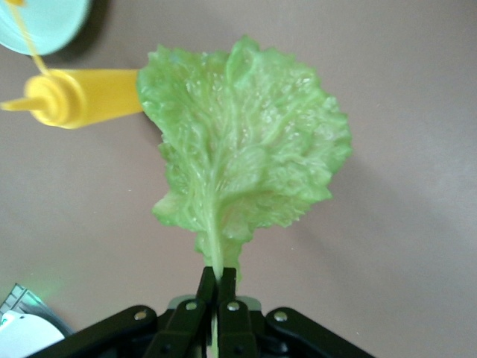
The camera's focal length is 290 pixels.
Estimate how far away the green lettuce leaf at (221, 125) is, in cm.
17.3
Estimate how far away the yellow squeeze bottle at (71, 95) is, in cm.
23.1
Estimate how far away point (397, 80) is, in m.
0.281
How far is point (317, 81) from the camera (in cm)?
14.9
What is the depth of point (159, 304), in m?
0.478
